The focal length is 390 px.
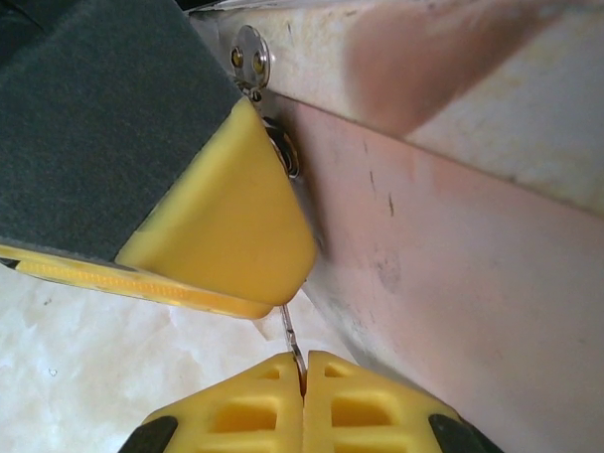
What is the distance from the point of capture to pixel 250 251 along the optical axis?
73mm

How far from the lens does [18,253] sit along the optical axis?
0.212ft

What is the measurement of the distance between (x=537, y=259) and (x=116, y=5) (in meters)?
0.074

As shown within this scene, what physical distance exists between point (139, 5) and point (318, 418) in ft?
0.248

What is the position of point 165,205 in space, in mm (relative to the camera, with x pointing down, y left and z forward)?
(-3, 22, 62)

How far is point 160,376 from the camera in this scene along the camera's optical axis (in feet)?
0.678

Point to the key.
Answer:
(292,334)

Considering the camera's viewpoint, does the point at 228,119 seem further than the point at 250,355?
No

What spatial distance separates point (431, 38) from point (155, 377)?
21.4 cm

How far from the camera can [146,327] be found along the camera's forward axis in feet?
0.749

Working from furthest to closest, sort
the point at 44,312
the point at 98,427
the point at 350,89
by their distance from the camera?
the point at 44,312, the point at 98,427, the point at 350,89

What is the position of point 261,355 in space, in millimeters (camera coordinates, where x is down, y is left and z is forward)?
(65, 20, 198)

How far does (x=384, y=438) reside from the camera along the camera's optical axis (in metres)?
0.058

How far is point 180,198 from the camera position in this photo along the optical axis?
6.2cm

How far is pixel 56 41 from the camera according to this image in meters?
0.060

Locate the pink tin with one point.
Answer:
[456,262]

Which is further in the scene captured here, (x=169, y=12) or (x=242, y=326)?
(x=242, y=326)

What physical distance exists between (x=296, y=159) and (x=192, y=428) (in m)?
0.055

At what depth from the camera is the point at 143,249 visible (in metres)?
0.059
